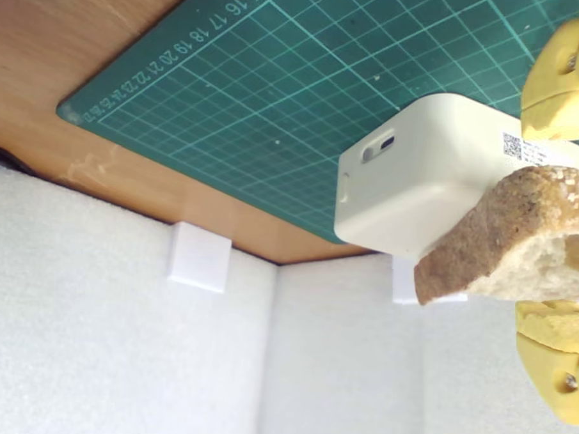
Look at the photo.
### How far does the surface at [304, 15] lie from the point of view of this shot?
8.6in

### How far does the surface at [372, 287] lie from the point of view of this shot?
20.3in

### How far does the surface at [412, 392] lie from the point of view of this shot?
17.7in

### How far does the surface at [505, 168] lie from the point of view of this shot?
10.1in

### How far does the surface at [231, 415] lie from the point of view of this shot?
21.7in

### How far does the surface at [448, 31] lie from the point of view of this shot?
8.6in

